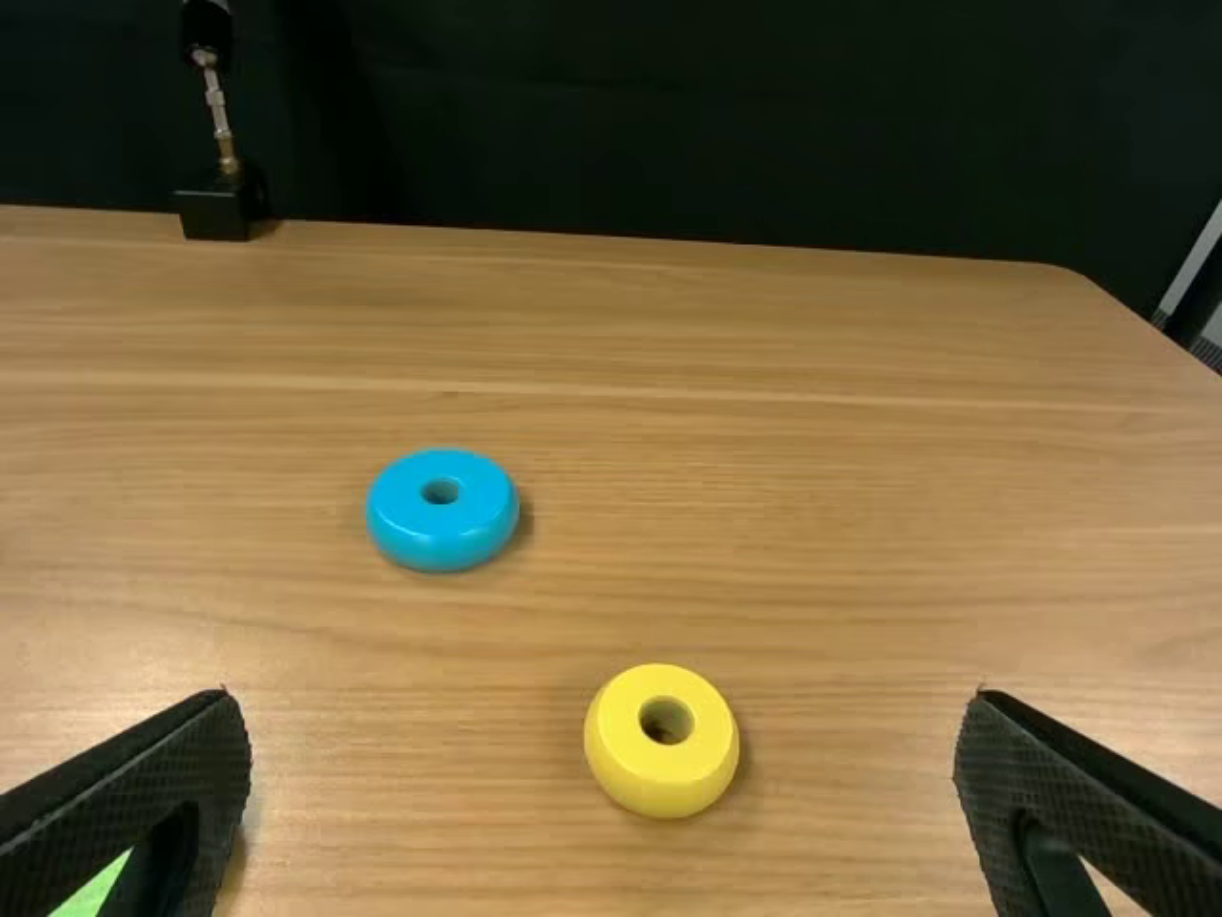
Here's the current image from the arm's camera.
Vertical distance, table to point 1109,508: 0.00 m
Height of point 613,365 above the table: 0.00 m
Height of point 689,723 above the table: 0.02 m
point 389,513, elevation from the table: 0.02 m
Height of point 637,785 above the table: 0.02 m
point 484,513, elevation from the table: 0.02 m
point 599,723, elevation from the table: 0.02 m
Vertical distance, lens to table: 0.23 m
